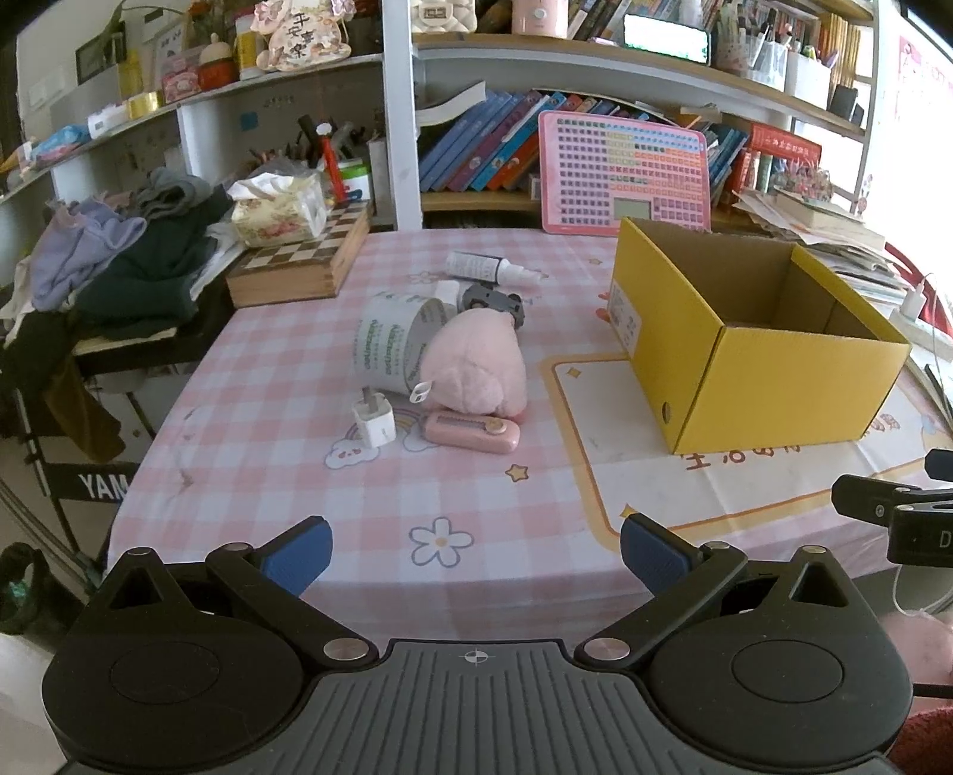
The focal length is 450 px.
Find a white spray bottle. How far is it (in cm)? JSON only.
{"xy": [487, 269], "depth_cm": 50.9}
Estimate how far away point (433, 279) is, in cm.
54.1
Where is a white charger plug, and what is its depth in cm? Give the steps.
Pixel: (374, 419)
Endpoints: (366, 388), (382, 445)
Apparent size = √((382 − 366)² + (445 − 388)²) = 59 px
Real size ≈ 4.4 cm
Depth = focal length × real size ÷ apparent size = 450 × 4.4 ÷ 59 = 33.6 cm
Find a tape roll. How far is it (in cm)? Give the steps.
Pixel: (395, 340)
Endpoints: (386, 389), (410, 294)
Apparent size = √((410 − 386)² + (389 − 294)²) = 98 px
Real size ≈ 7.6 cm
Depth = focal length × real size ÷ apparent size = 450 × 7.6 ÷ 98 = 34.9 cm
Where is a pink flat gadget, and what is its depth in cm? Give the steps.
Pixel: (470, 433)
Endpoints: (422, 423), (519, 439)
Apparent size = √((519 − 422)² + (439 − 423)²) = 98 px
Real size ≈ 7.2 cm
Depth = focal length × real size ÷ apparent size = 450 × 7.2 ÷ 98 = 33.1 cm
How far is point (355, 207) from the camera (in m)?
0.65
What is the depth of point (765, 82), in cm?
48.6
